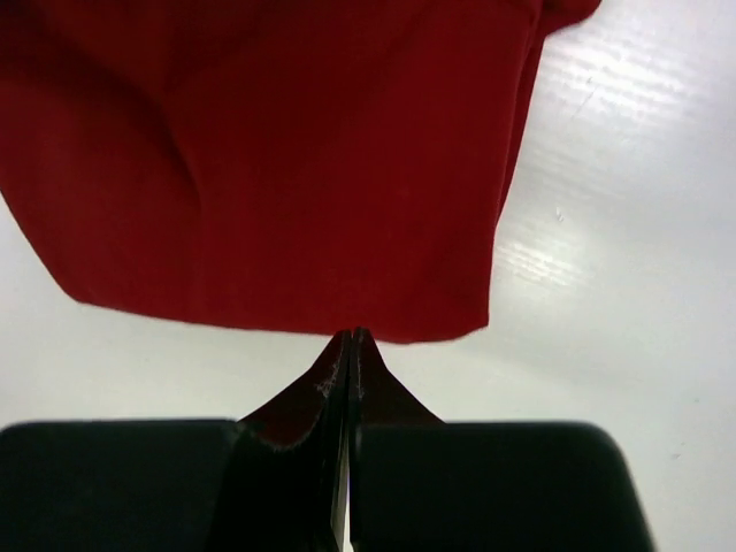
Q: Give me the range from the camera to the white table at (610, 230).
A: 21.3 cm
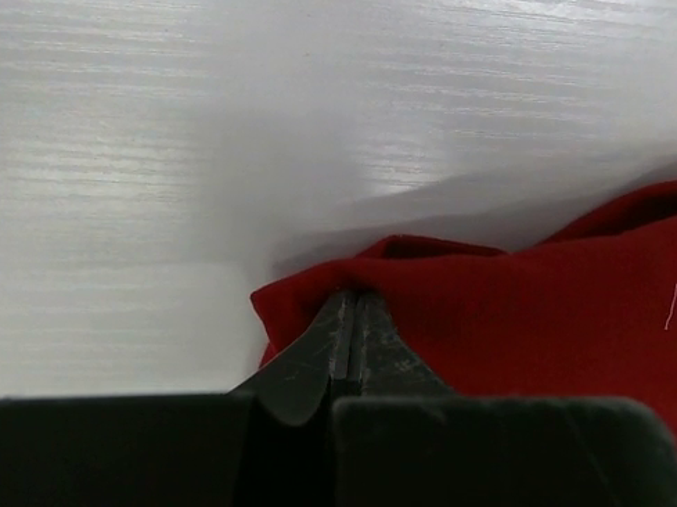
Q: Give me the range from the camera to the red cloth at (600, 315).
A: 14.6 cm
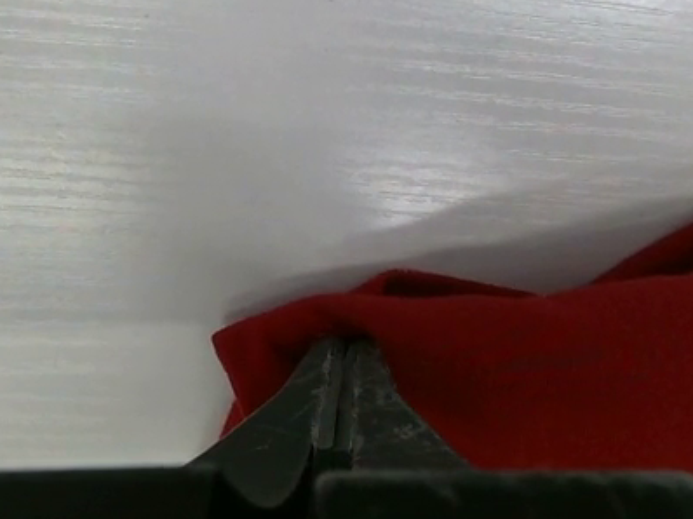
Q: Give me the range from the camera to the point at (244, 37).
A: 12.2 cm
